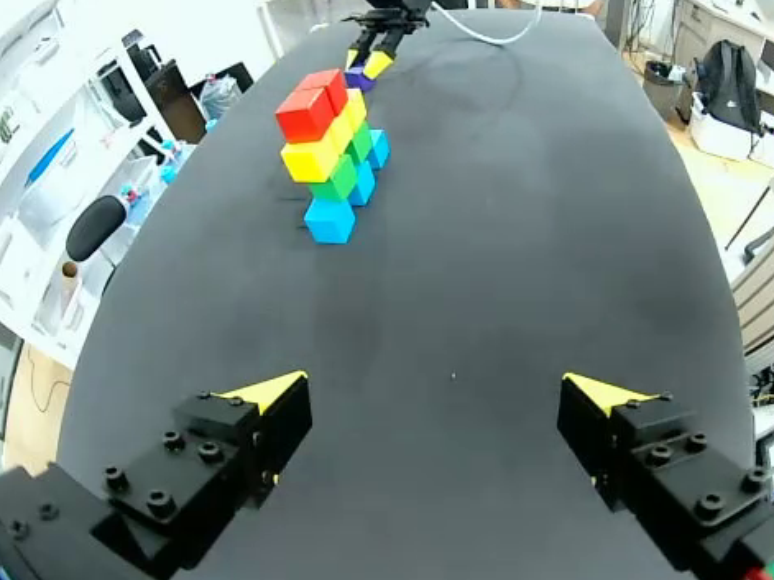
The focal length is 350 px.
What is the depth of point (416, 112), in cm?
40.1
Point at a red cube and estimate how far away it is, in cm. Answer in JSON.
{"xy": [306, 112], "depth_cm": 21.6}
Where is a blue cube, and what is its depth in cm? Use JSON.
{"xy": [327, 219], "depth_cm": 27.1}
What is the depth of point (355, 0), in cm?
262.9
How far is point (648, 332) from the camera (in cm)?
21.3
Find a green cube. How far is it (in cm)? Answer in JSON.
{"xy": [342, 179], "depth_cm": 27.1}
